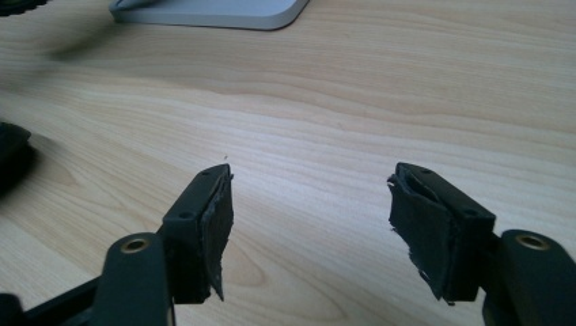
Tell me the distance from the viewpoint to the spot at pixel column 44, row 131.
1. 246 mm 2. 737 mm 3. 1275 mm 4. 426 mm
1
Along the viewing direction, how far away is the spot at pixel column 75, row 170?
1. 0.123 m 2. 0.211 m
2
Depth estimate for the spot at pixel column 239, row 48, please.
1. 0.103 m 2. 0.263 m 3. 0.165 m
2
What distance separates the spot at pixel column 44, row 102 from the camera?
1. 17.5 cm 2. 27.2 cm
2
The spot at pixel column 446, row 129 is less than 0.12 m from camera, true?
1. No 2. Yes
1
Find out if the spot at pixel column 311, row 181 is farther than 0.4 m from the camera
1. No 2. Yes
1
